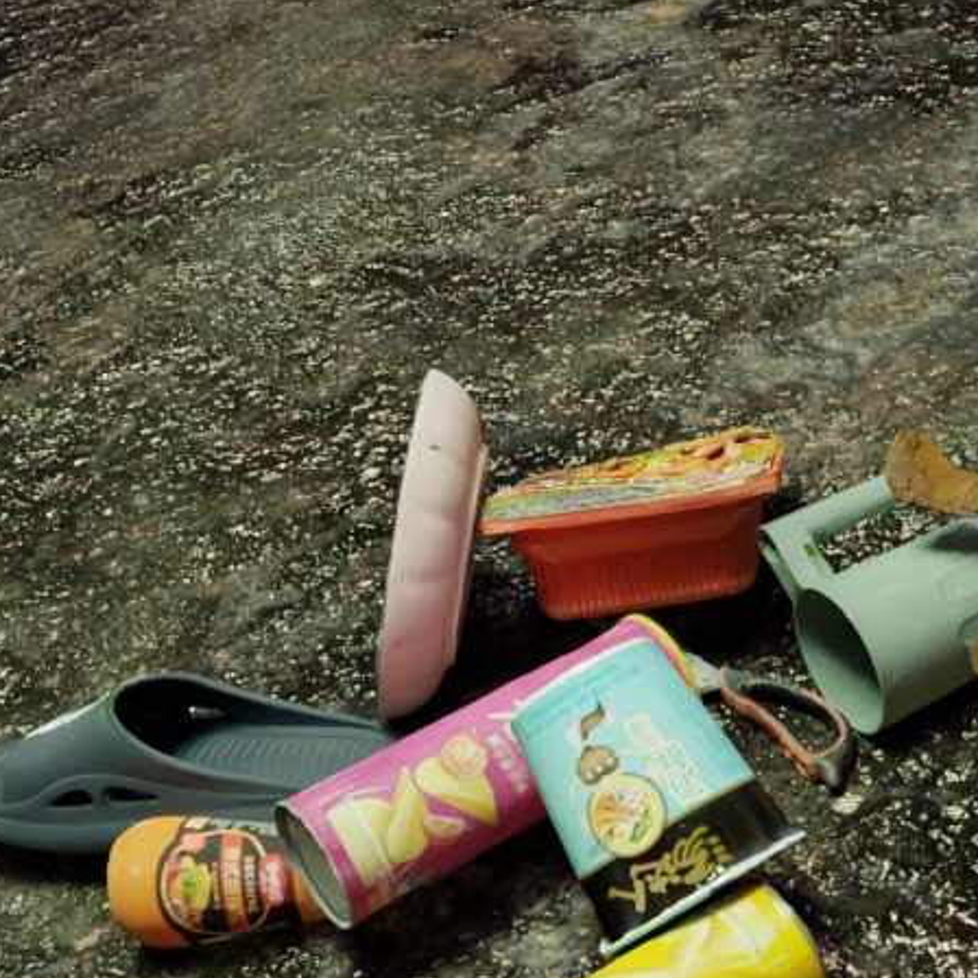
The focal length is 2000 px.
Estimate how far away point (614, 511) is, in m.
1.083
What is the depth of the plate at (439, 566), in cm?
109.5
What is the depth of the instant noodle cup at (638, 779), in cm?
92.5
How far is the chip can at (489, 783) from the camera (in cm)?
98.7
